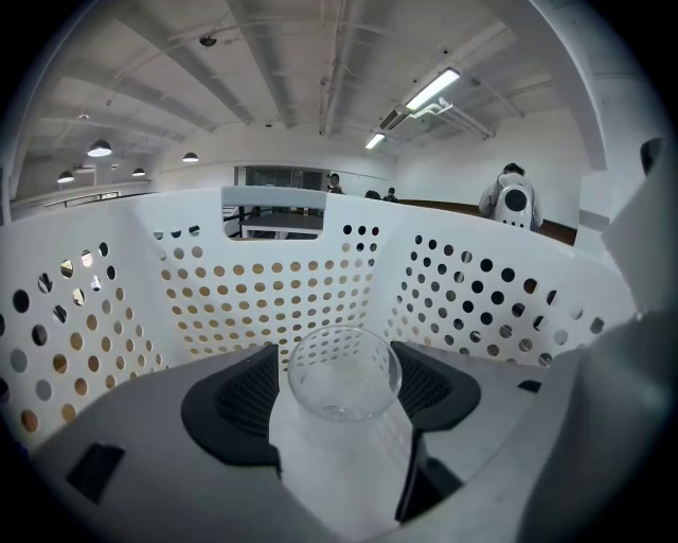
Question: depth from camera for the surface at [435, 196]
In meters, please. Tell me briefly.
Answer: The surface at [435, 196] has a depth from the camera of 3.529 m.

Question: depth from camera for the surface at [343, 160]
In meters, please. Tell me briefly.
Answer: The surface at [343, 160] has a depth from the camera of 5.097 m.

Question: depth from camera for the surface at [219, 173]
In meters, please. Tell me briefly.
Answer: The surface at [219, 173] has a depth from the camera of 4.533 m.

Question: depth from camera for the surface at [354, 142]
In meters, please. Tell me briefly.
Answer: The surface at [354, 142] has a depth from the camera of 4.834 m.

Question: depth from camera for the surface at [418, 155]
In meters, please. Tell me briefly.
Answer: The surface at [418, 155] has a depth from the camera of 3.993 m.

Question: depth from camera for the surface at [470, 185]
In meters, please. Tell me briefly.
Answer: The surface at [470, 185] has a depth from the camera of 2.469 m.

